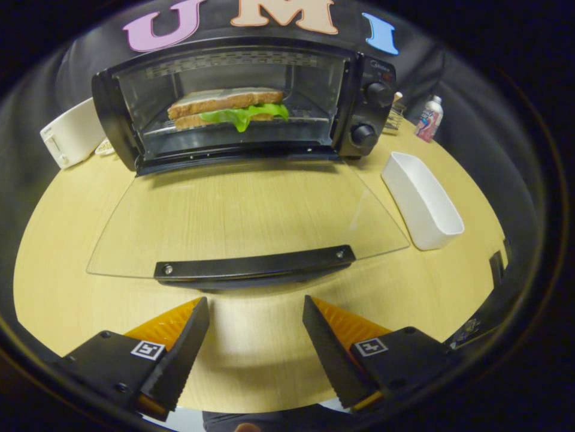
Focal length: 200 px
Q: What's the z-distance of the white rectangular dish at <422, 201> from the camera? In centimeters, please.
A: 17.5 cm
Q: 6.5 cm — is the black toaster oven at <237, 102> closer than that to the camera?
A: no
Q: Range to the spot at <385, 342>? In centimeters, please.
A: 6.5 cm
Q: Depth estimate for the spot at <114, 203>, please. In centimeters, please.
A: 17.7 cm
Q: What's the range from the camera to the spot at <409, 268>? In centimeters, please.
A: 18.1 cm
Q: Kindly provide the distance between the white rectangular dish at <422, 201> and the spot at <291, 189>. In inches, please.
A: 5.9 in
